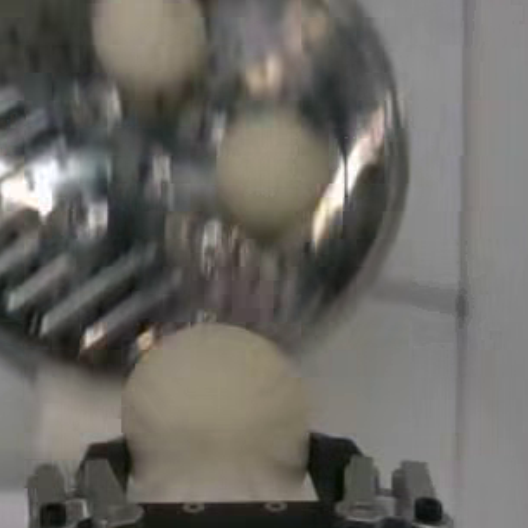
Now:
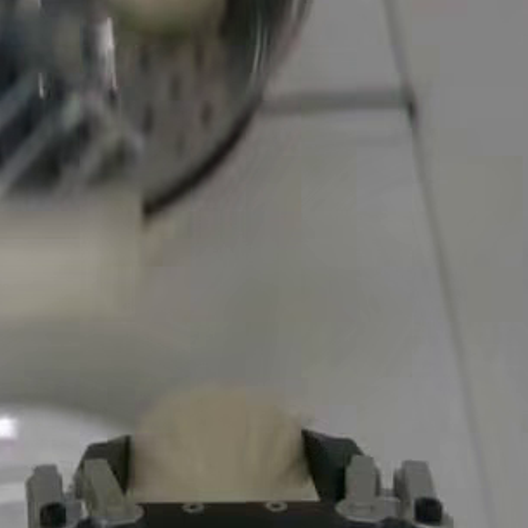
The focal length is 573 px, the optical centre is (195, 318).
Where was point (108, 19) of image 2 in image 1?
[214, 221]
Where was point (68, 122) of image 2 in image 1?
[162, 293]
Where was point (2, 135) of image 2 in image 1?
[107, 294]
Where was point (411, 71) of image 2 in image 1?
[469, 275]
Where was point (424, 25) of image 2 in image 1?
[490, 240]
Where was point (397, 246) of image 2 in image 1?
[419, 428]
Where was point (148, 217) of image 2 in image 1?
hidden
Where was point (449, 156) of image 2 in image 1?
[484, 362]
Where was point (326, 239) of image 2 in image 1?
[356, 406]
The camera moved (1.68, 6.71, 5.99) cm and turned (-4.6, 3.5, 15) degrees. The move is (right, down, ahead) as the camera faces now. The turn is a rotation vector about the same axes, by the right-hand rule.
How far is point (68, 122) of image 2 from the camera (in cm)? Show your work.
Match in image 1: (162, 293)
Lens distortion: small
Without the rotation = (162, 293) rotated by (4.6, -3.5, -15) degrees = (115, 261)
Disparity in y = 261 - 122 = 139 px
Pixels from centre = 261 - 318 = -57 px
Depth = (focal length · move down - pixels from centre · move ahead) / disparity = (573 · 6.71 - (-57) · 5.99) / 139 = (3844.83 - (-341.43)) / 139 = 4186.26 / 139 = 30.1 cm
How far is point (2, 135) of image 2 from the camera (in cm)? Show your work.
Match in image 1: (107, 294)
Lens distortion: small
Without the rotation = (107, 294) rotated by (4.6, -3.5, -15) degrees = (61, 276)
Disparity in y = 276 - 135 = 141 px
Pixels from centre = 276 - 318 = -42 px
Depth = (focal length · move down - pixels from centre · move ahead) / disparity = (573 · 6.71 - (-42) · 5.99) / 141 = (3844.83 - (-251.58)) / 141 = 4096.41 / 141 = 29.1 cm
